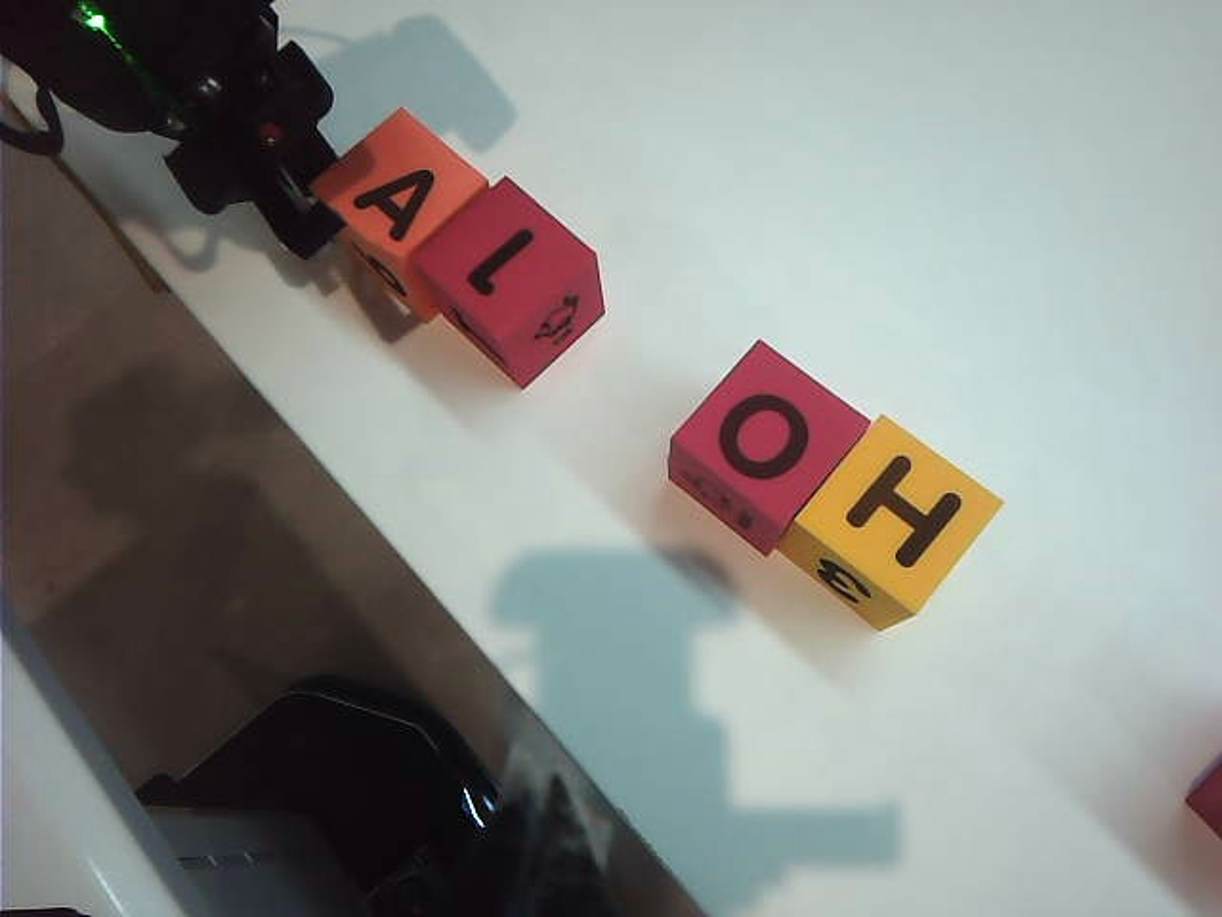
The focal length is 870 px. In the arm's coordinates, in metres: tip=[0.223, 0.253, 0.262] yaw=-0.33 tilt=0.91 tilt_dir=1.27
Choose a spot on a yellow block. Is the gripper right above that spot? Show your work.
Yellow block: pixel (898, 514)
Going straight down, the gripper lands at: (621, 783)
Gap right in the picture ≈ 0.093 m
Gap up in the picture ≈ 0.086 m
Picture right, in the arm's axes = (cos(yaw), sin(yaw)) = (cos(-0.33), sin(-0.33)) = (0.946, -0.324)
Picture up, in the arm's axes = (-sin(yaw), cos(yaw)) = (0.324, 0.946)
Move = gap right × picture right + gap up × picture up = 0.093 × (0.946, -0.324) + 0.086 × (0.324, 0.946) = (0.116, 0.051) m
New position = tip + move = (0.223, 0.253) + (0.116, 0.051) = (0.339, 0.304) m
Distance to move = √(0.116² + 0.051²) = 0.127 m
Lined up (within 0.02 m)? 0.127 ≥ 0.02, so no
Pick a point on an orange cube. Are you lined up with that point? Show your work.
Orange cube: pixel (401, 182)
Going straight down, the gripper lands at: (621, 783)
Gap right in the picture ≈ -0.088 m
Gap up in the picture ≈ 0.216 m
Picture right, in the arm's axes = (cos(yaw), sin(yaw)) = (cos(-0.33), sin(-0.33)) = (0.946, -0.324)
Picture up, in the arm's axes = (-sin(yaw), cos(yaw)) = (0.324, 0.946)
Move = gap right × picture right + gap up × picture up = -0.088 × (0.946, -0.324) + 0.216 × (0.324, 0.946) = (-0.013, 0.233) m
New position = tip + move = (0.223, 0.253) + (-0.013, 0.233) = (0.210, 0.486) m
Distance to move = √((-0.013)² + 0.233²) = 0.233 m
Lined up (within 0.02 m)? 0.233 ≥ 0.02, so no
